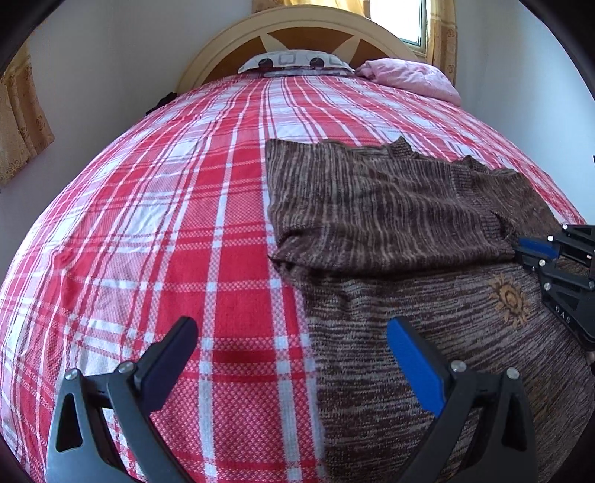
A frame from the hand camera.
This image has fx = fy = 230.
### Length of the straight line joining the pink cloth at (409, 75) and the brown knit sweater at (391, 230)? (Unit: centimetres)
About 126.4 centimetres

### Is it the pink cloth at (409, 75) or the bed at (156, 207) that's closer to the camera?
The bed

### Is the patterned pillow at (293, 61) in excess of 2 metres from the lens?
No

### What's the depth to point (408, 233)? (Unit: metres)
About 0.151 metres

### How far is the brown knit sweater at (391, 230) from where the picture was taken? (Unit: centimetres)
About 14.9 centimetres

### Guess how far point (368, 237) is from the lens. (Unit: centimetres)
About 13.8 centimetres

